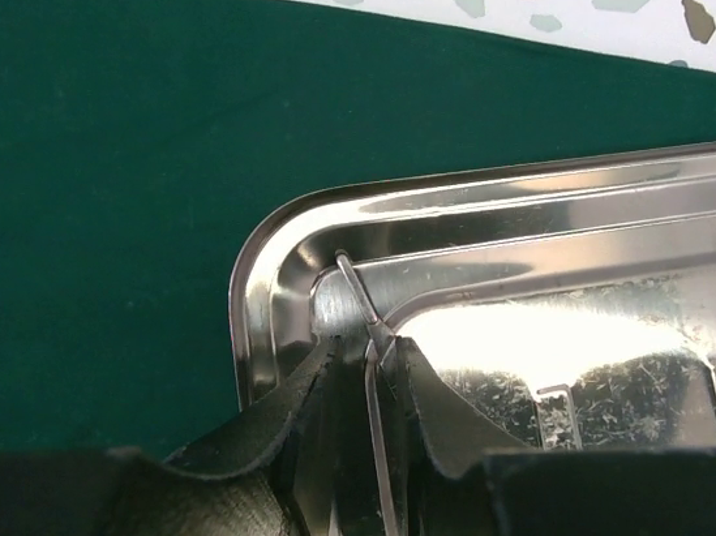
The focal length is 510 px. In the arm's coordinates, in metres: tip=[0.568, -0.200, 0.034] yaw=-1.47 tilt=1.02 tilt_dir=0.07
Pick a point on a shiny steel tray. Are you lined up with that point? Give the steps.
Shiny steel tray: pixel (608, 301)
Where the gripper would land if lowered straight down: (369, 345)
Gap right in the image ≈ 0.077 m
Gap up in the image ≈ 0.014 m
Image right, in the arm's axes = (cos(yaw), sin(yaw)) = (cos(-1.47), sin(-1.47)) = (0.101, -0.995)
Image up, in the arm's axes = (-sin(yaw), cos(yaw)) = (0.995, 0.101)
Move = gap right * image right + gap up * image up = 0.077 * (0.101, -0.995) + 0.014 * (0.995, 0.101) = (0.022, -0.075) m
Target = tip + move = (0.568, -0.200) + (0.022, -0.075) = (0.590, -0.275) m
Length of the move = sqrt(0.022^2 + (-0.075)^2) = 0.078 m
Lined up (within 0.02 m)? 0.078 >= 0.02, so no
